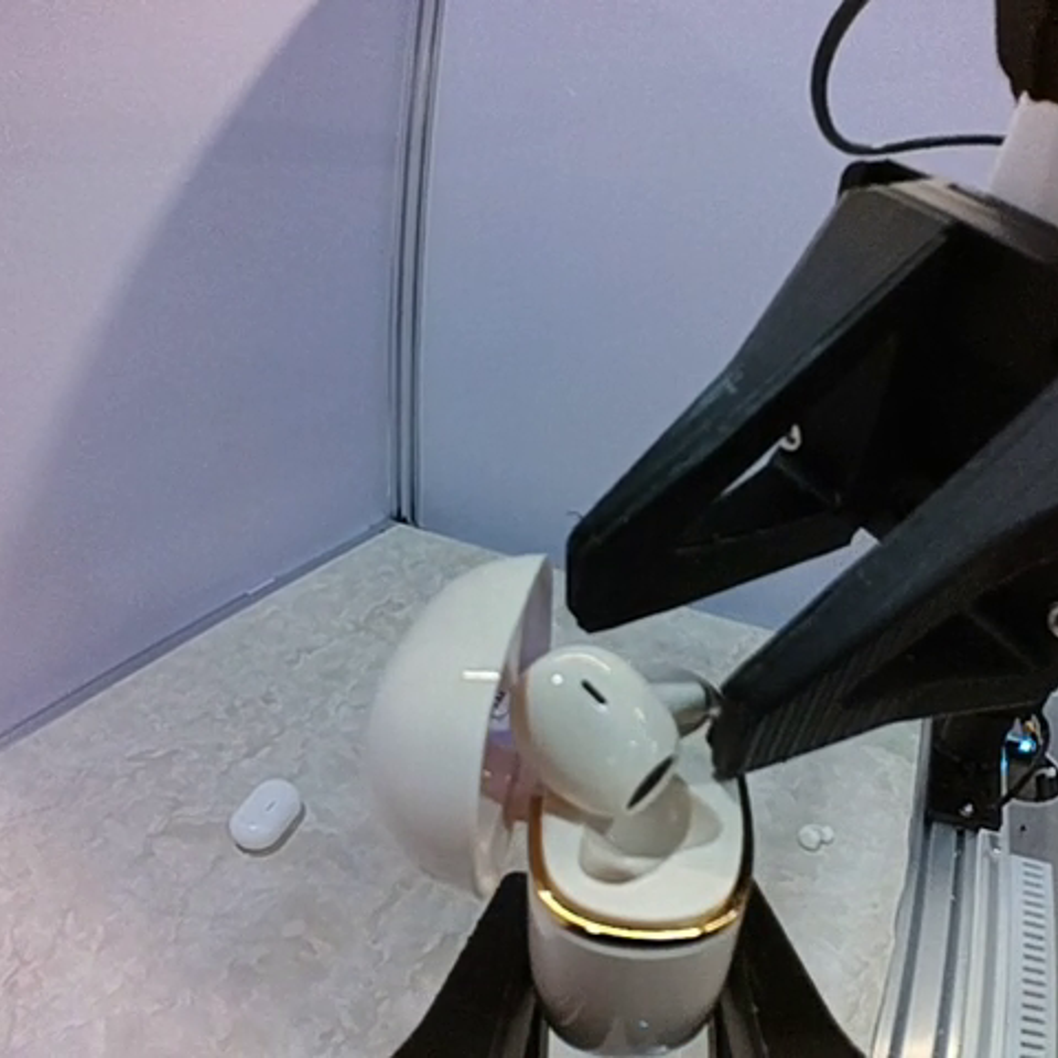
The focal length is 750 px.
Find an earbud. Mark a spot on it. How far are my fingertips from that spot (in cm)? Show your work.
Where the fingertips would meet: at (626, 907), depth ≈ 9.3 cm
Earbud: at (594, 726), depth ≈ 7.5 cm
Ahead = object depth - fingertip depth = 7.5 - 9.3 = -1.8 cm
Right of the fingertips ≈ -0.3 cm
Down from the fingertips ≈ -3.1 cm
Total distance = √(ahead² + right² + down²) = √((-1.8)² + (-0.3)² + (-3.1)²) = 3.6 cm
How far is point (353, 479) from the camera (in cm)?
95.5
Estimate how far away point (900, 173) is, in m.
0.12
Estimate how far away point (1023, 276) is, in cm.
9.9
